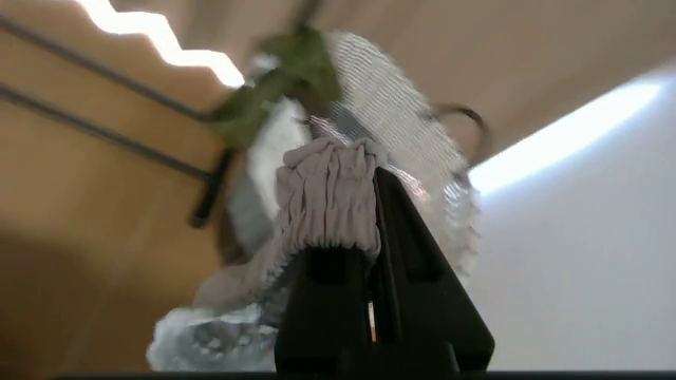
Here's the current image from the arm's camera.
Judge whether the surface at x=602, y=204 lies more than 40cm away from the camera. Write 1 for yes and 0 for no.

1

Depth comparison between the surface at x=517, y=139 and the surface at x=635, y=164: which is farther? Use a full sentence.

Between the surface at x=517, y=139 and the surface at x=635, y=164, the more distant from the lens is the surface at x=517, y=139.

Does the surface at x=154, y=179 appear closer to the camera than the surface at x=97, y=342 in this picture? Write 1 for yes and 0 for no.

0

